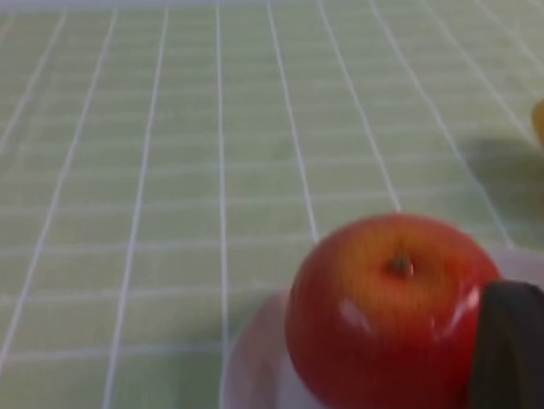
Prompt: What's the depth of the spot at pixel [335, 101] in this frame? In cm, please.
Response: 55.3 centimetres

Prompt: Is the spot at pixel [83, 66] at less than 31 centimetres from the camera?
Response: No

Prompt: Depth reading at the spot at pixel [238, 281]? In cm, please.
Response: 38.2 centimetres

Prompt: Could you estimate how far the spot at pixel [436, 252] is from the camera? In cm, please.
Response: 26.7 centimetres

Prompt: Tell me the distance between the camera and the spot at pixel [160, 356]. In cm, please.
Response: 34.0 centimetres

